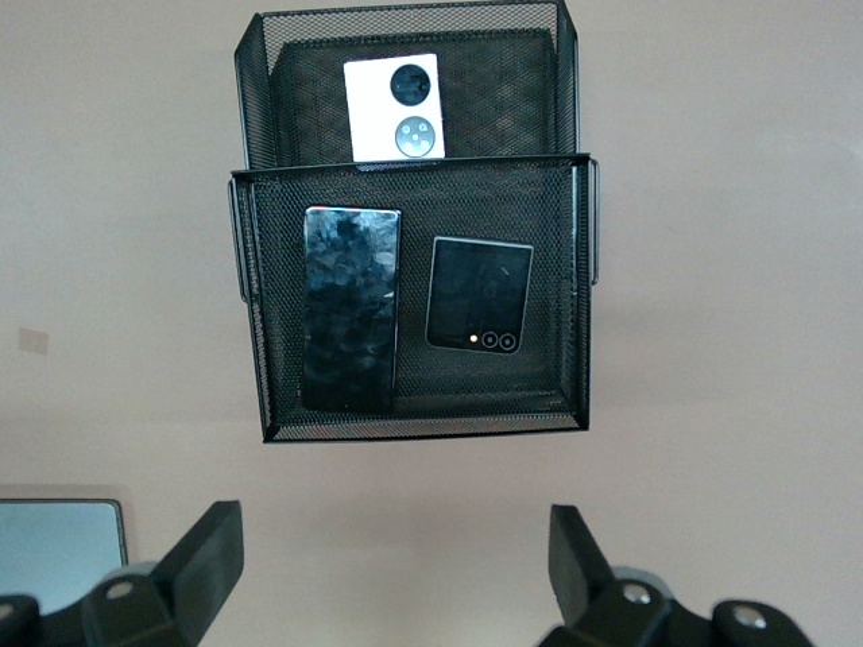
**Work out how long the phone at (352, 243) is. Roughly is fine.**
~156 mm

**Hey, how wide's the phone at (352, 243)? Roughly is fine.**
~69 mm

